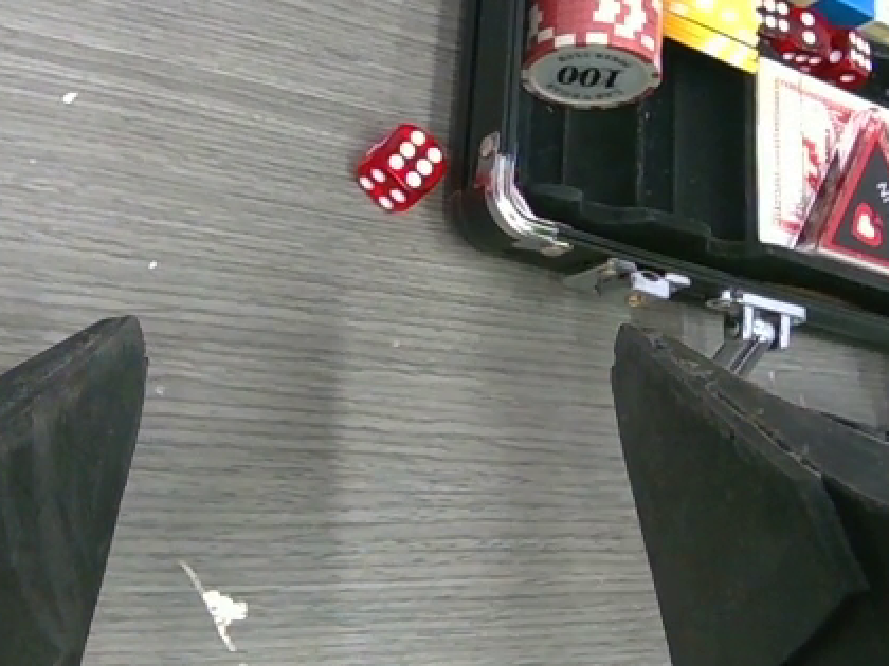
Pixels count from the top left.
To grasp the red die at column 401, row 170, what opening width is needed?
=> 2.3 cm
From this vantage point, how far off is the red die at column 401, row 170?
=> 24.1 cm
